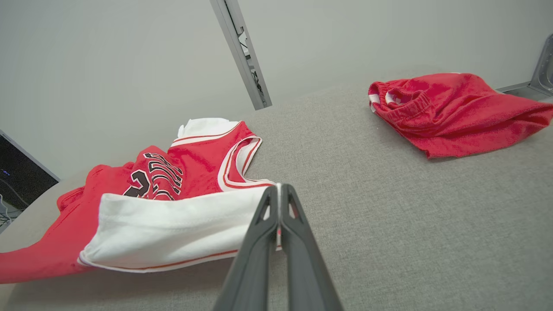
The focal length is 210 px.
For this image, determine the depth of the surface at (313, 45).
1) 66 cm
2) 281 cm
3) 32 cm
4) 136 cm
1) 66 cm

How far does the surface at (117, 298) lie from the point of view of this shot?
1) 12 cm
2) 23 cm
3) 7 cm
2) 23 cm

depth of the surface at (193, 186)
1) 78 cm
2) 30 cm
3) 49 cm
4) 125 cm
2) 30 cm

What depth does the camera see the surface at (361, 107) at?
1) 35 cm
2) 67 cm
1) 35 cm

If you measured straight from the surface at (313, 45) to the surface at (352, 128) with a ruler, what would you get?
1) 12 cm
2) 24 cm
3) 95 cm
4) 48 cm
4) 48 cm

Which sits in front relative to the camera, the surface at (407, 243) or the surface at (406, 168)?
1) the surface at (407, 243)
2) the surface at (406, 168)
1) the surface at (407, 243)

